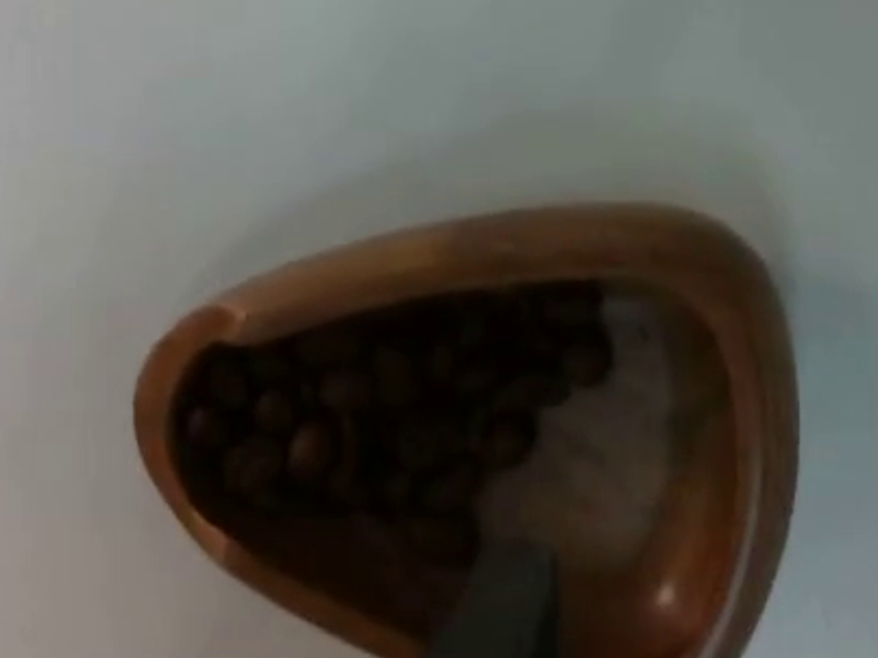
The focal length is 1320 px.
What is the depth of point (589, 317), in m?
0.20
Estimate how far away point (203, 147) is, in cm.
20.2
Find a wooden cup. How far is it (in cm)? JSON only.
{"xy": [717, 432], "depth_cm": 19.3}
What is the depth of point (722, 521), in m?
0.19
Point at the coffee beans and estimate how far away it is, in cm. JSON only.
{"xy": [369, 410], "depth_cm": 19.3}
